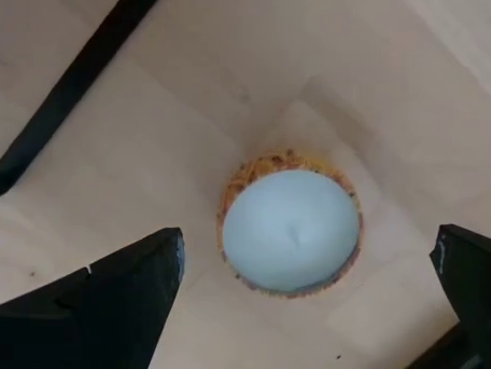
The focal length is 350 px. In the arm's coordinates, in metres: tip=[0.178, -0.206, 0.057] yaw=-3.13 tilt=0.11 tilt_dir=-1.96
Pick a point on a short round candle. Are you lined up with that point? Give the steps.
Short round candle: at (291, 231)
Going straight down, the gripper lands at: (297, 206)
Offset right in the picture ≈ -0.003 m
Offset up in the picture ≈ -0.011 m
Picture right, in the arm's axes = (cos(yaw), sin(yaw)) = (cos(-3.13), sin(-3.13)) = (-1.000, -0.012)
Picture up, in the arm's axes = (-sin(yaw), cos(yaw)) = (0.012, -1.000)
Move = offset right * picture right + offset up * picture up = -0.003 * (-1.000, -0.012) + (-0.011) * (0.012, -1.000) = (0.003, 0.011) m
Goal = tip + move = (0.178, -0.206) + (0.003, 0.011) = (0.181, -0.195) m
Distance to move = sqrt(0.003^2 + 0.011^2) = 0.011 m
Lined up (within 0.02 m)? 0.011 < 0.02, so yes
